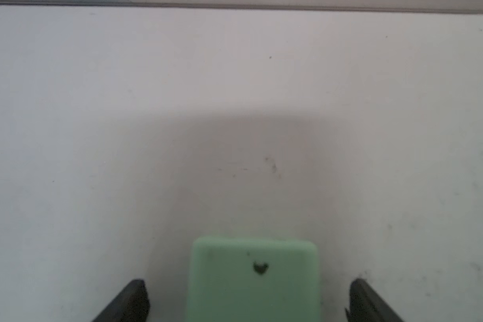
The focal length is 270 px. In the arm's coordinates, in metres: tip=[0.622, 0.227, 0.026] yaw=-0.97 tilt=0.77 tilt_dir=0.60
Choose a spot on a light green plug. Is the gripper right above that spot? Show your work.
Light green plug: at (252, 309)
Going straight down, the gripper lands at: (246, 292)
Gap right in the picture ≈ 0.002 m
Gap up in the picture ≈ -0.001 m
Picture right, in the arm's axes = (cos(yaw), sin(yaw)) = (cos(-0.97), sin(-0.97)) = (0.565, -0.825)
Picture up, in the arm's axes = (-sin(yaw), cos(yaw)) = (0.825, 0.565)
Move = gap right × picture right + gap up × picture up = 0.002 × (0.565, -0.825) + (-0.001) × (0.825, 0.565) = (0.000, -0.002) m
Goal = tip + move = (0.622, 0.227) + (0.000, -0.002) = (0.622, 0.225) m
Distance to move = √(0.000² + (-0.002)²) = 0.002 m
Lined up (within 0.02 m)? 0.002 < 0.02, so yes
